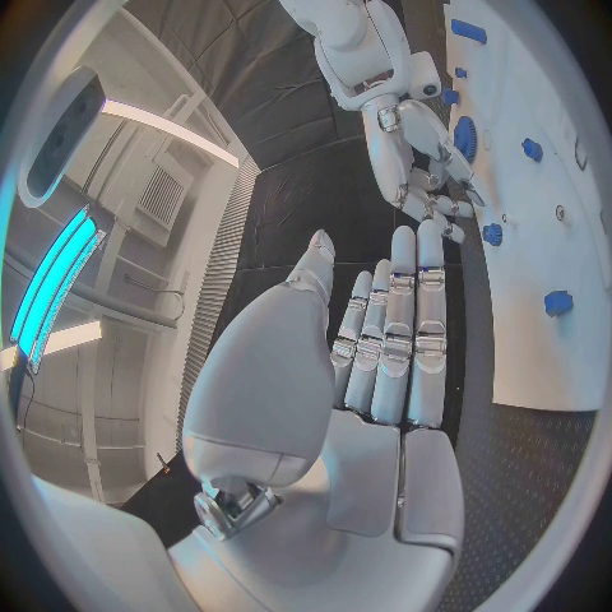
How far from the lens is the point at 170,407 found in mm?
1307

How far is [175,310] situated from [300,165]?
64.92 inches

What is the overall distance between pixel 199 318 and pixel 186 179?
4.984ft

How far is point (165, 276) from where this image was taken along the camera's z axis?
5.516 ft

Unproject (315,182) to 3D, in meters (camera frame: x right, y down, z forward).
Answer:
(0.045, -0.648, 0.998)

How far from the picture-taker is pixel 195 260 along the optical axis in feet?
4.97

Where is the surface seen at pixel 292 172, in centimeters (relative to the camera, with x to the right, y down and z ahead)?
(-11.8, -81.0, 113.1)

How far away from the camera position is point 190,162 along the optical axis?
1710 millimetres

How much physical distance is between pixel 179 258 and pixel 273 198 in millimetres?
1350

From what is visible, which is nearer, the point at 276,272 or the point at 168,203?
the point at 276,272

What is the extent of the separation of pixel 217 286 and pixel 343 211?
1.05m

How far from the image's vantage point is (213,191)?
1.69 m

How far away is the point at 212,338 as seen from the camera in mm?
1160

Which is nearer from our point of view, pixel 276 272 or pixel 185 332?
pixel 276 272

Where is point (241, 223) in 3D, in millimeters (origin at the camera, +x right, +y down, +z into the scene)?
(-551, -562, 1297)

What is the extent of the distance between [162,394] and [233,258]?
1.46 metres

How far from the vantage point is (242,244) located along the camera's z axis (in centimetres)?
121.3

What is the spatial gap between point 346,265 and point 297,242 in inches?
12.73

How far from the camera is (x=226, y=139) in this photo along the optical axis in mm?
1996

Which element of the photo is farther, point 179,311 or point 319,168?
point 179,311

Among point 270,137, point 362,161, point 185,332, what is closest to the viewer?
point 362,161

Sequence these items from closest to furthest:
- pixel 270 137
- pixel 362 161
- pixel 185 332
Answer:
1. pixel 362 161
2. pixel 270 137
3. pixel 185 332

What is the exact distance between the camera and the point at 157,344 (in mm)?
1572
